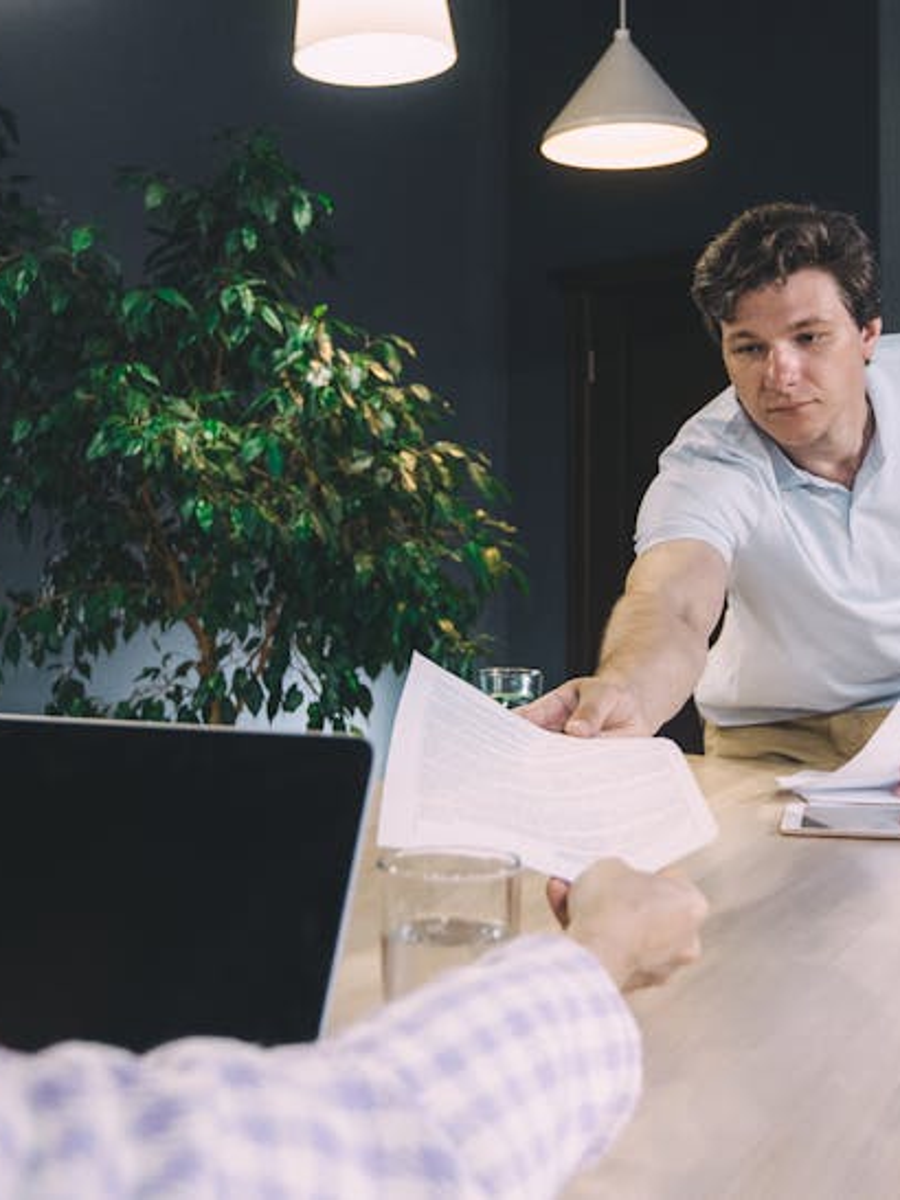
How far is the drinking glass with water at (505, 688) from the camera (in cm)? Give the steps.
Opposite edges: (475, 682), (544, 682)
Actual size ≈ 9.7 cm
Apparent size = 544 - 475 = 69 px
Focal length ≈ 1390 px
Distance = focal length · actual size / apparent size = 1390 · 9.7 / 69 = 195.4 cm
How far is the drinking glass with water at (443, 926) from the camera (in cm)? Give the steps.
Opposite edges: (397, 851), (397, 999)
Actual size ≈ 9.1 cm
Apparent size = 999 - 851 = 148 px
Distance = focal length · actual size / apparent size = 1390 · 9.1 / 148 = 85.5 cm
